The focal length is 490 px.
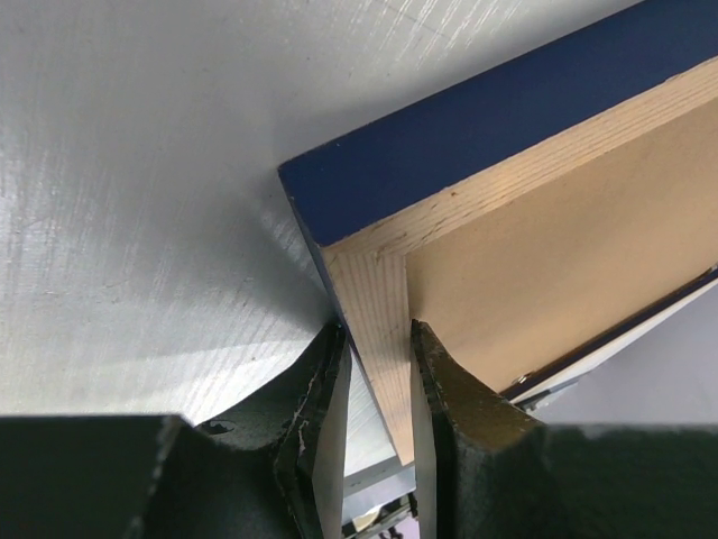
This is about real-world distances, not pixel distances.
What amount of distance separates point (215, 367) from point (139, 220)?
65mm

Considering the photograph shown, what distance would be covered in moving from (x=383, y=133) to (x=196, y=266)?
0.150ft

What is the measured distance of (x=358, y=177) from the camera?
3.17 inches

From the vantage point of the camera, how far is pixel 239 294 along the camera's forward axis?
0.112 m

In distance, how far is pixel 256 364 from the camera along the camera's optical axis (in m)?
0.148

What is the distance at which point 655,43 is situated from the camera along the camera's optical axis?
0.288 ft

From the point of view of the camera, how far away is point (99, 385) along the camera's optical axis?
0.112m

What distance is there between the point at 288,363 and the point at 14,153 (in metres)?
0.109

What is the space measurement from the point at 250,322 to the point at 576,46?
0.319 ft

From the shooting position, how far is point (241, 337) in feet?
0.421

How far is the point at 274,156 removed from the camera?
82 mm

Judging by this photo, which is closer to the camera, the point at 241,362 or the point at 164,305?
the point at 164,305

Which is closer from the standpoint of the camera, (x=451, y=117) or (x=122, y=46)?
(x=122, y=46)

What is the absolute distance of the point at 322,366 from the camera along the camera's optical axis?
0.337 ft

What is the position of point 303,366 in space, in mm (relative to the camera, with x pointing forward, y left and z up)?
(101, 12, -20)

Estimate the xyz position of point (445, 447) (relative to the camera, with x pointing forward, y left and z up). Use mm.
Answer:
(67, -12, -25)

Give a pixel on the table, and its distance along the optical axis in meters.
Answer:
[72, 167], 0.068 meters

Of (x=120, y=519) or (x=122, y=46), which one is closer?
(x=120, y=519)
